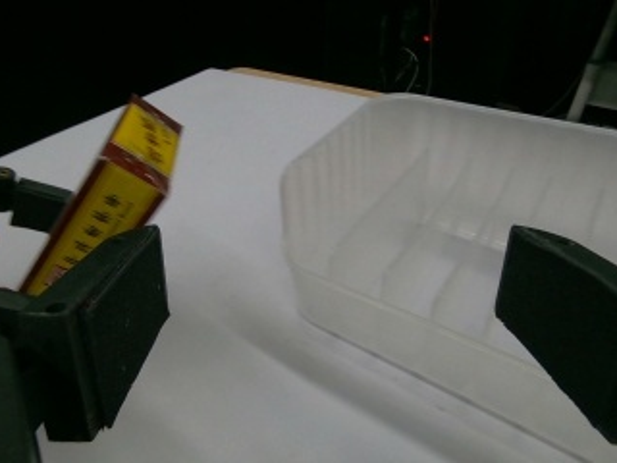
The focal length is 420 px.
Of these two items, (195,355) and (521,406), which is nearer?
(521,406)

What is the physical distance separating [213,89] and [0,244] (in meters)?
0.336

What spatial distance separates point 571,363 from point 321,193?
177 millimetres

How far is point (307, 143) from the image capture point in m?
0.429

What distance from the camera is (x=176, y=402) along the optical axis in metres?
0.214

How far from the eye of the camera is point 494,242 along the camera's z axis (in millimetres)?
285

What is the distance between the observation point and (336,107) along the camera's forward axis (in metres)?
0.497

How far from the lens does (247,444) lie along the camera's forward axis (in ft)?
0.645

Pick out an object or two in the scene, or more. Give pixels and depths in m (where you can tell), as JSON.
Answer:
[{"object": "tray", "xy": [504, 240]}, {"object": "box", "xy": [110, 197], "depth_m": 0.128}]

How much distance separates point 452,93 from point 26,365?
79.99 inches

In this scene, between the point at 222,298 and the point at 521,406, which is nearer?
the point at 521,406

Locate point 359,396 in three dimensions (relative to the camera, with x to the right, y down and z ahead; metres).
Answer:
(0.026, 0.084, 0.214)

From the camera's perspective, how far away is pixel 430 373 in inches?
8.10

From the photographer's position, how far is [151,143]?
146mm

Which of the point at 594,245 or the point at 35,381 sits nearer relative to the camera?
the point at 35,381

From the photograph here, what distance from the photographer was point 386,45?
1.746 meters

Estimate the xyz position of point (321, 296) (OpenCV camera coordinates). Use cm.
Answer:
(0.6, 3.4, 21.9)

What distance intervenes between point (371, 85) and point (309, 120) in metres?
1.269
